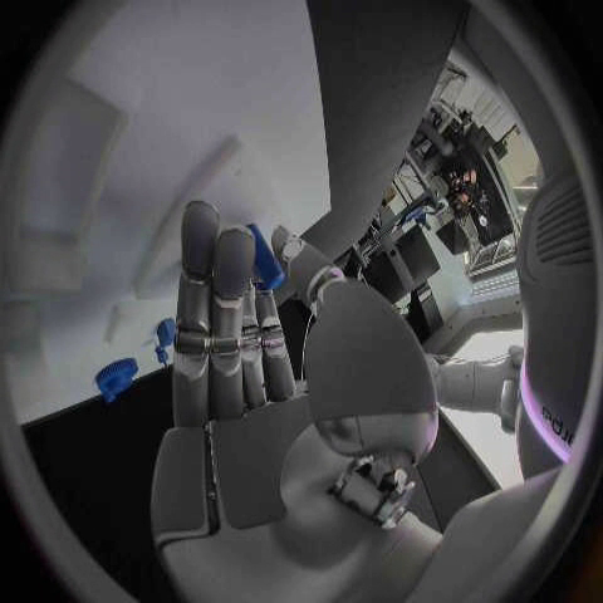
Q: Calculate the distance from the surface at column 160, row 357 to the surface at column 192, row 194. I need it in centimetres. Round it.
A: approx 18 cm
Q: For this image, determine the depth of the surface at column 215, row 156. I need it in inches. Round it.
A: Looks like 3 in.
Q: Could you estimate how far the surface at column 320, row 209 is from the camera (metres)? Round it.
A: It's about 0.20 m away.
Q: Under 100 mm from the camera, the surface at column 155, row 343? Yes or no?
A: no
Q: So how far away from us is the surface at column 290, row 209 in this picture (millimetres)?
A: It's about 155 mm away.
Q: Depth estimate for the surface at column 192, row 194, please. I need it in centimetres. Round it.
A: 7 cm.
